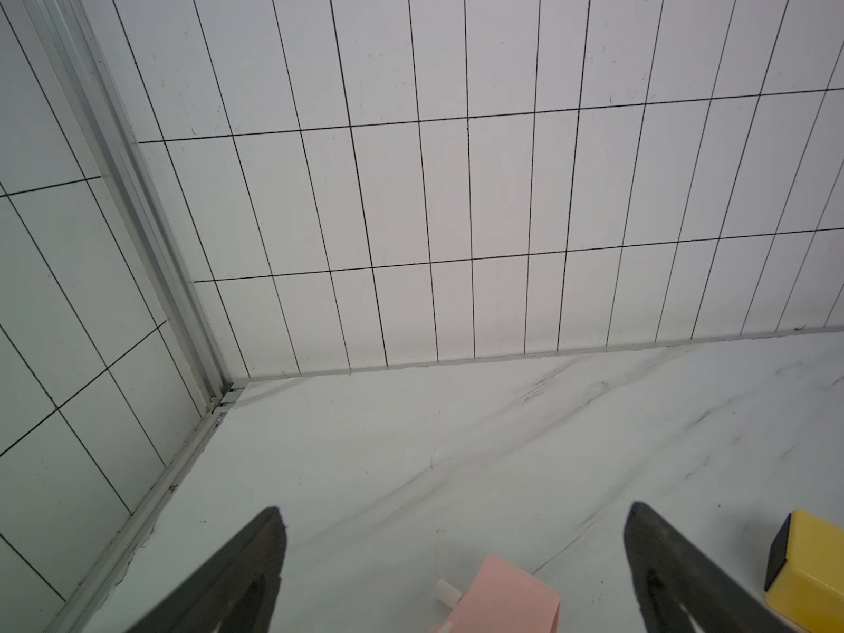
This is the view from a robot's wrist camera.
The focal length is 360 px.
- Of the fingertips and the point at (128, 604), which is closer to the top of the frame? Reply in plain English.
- The fingertips are closer to the top edge than the point at (128, 604).
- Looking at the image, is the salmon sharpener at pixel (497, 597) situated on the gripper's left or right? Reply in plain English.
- The lateral correction needed for the salmon sharpener at pixel (497, 597) is to the right.
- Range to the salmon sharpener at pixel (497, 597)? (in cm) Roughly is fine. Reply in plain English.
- The camera is separated from the salmon sharpener at pixel (497, 597) by 21 cm.
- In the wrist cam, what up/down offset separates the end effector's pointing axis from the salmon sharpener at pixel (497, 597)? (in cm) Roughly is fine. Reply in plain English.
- The gripper-frame vertical offset from the gripper line to the salmon sharpener at pixel (497, 597) comes out to 14 cm down.
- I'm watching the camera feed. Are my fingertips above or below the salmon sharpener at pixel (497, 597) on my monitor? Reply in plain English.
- In the image, the fingertips are above the salmon sharpener at pixel (497, 597).
